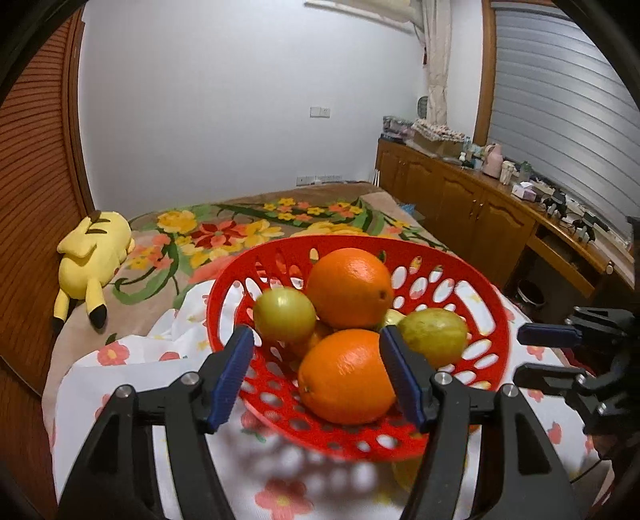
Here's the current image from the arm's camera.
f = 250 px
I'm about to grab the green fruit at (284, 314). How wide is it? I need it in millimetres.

I'd estimate 51 mm.

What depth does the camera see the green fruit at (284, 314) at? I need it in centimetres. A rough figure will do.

I'd say 18 cm.

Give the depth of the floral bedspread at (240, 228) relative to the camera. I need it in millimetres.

Maybe 992 mm.

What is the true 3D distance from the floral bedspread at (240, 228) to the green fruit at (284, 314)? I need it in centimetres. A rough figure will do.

~88 cm

